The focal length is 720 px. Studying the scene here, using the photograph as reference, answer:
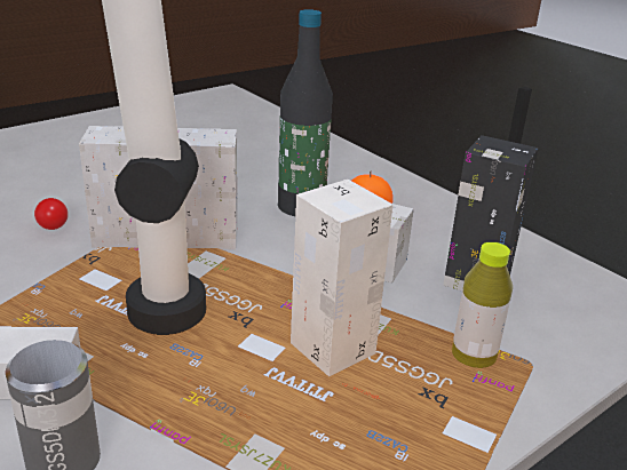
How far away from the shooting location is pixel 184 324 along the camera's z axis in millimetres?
831

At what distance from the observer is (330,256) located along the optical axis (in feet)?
2.356

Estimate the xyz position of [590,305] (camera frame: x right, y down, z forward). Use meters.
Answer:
(0.361, 0.092, 0.933)

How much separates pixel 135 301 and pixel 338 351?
0.244 metres

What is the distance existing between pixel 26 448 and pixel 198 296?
27.5cm

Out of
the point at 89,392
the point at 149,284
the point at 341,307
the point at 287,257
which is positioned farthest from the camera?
the point at 287,257

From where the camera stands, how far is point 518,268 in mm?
1006

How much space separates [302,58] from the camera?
1.005 meters

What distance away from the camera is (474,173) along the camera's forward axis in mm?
868

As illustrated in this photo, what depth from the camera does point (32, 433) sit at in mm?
605

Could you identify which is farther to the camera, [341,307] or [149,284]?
[149,284]

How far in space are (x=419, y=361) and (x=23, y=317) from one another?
0.469 metres

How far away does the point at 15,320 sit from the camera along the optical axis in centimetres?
84.3

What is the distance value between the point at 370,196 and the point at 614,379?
0.354 m

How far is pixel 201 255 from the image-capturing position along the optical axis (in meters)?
0.988

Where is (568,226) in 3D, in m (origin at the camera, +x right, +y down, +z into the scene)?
(0.998, -0.031, 2.816)
